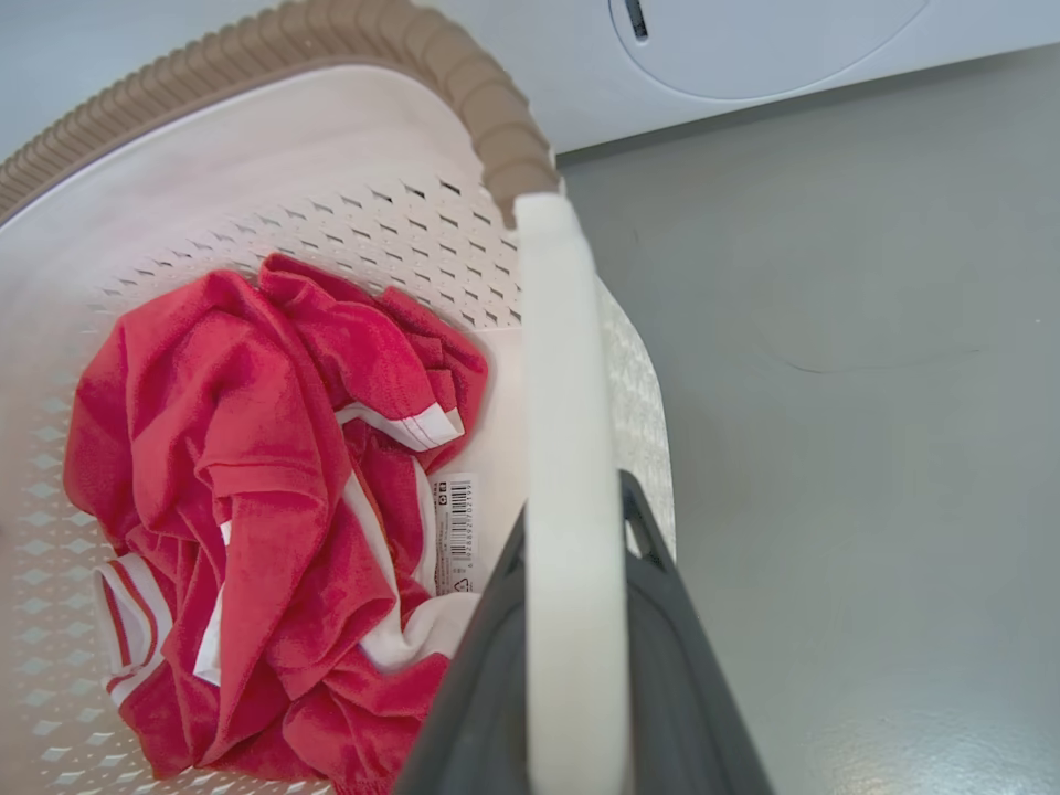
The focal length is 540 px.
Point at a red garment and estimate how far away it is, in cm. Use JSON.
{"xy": [282, 636], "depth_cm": 18.5}
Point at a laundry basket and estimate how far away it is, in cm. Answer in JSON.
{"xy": [321, 139], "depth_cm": 13.4}
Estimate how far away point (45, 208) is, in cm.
15.5
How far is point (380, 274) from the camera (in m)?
0.195
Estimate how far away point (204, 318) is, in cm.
18.8
